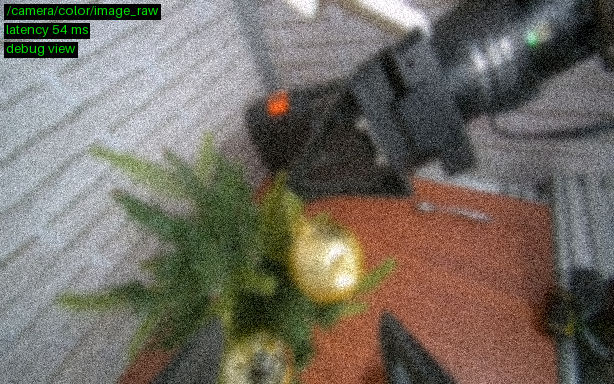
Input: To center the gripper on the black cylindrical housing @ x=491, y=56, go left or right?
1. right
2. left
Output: 1
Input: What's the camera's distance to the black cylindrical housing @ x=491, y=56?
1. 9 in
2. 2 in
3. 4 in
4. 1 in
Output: 3
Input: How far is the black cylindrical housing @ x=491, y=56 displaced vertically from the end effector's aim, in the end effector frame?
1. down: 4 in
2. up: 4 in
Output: 2
